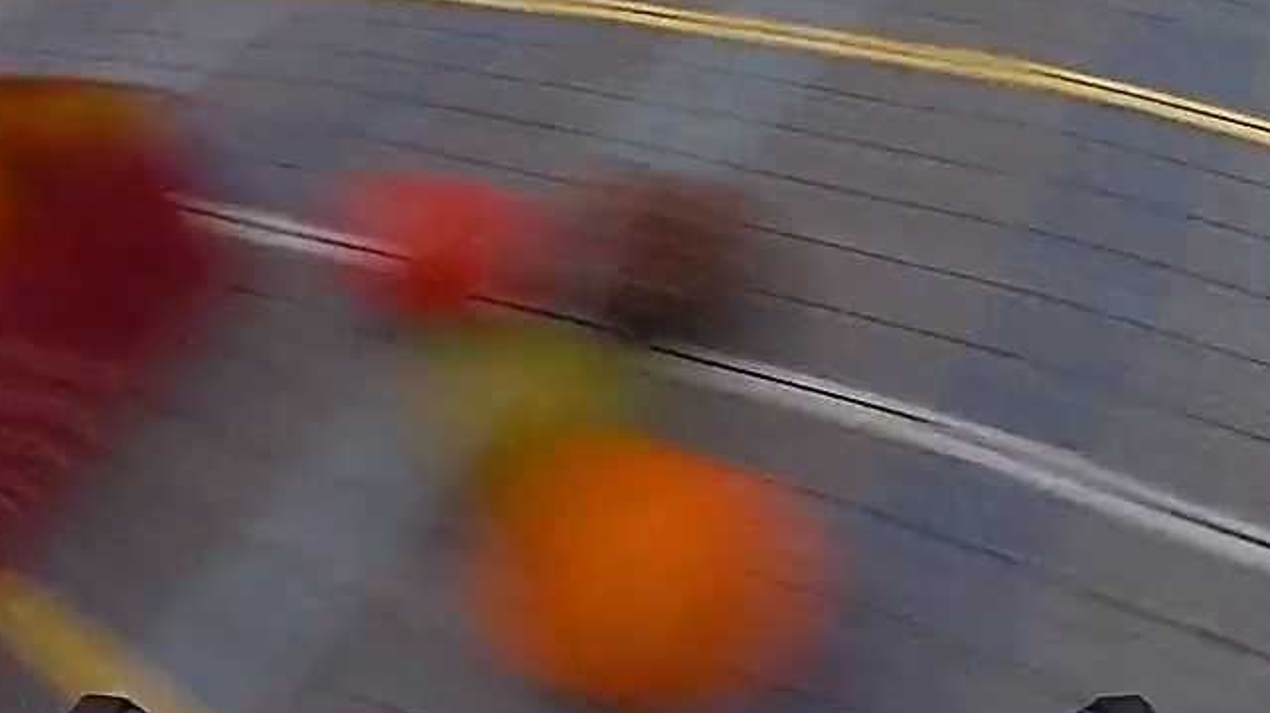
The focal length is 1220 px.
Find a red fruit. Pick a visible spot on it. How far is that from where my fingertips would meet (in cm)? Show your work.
Where the fingertips would meet: pixel (622, 708), depth: about 12.9 cm
Red fruit: pixel (459, 239), depth: about 23.2 cm
Ahead = object depth - fingertip depth = 23.2 - 12.9 = 10.3 cm
Right of the fingertips: about -3.1 cm
Down from the fingertips: about -6.2 cm
Distance = sqrt(ahead^2 + right^2 + down^2) = sqrt(10.3^2 + (-3.1)^2 + (-6.2)^2) = 12.4 cm
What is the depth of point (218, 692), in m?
0.193
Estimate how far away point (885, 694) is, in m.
0.167
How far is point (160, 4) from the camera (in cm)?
42.1
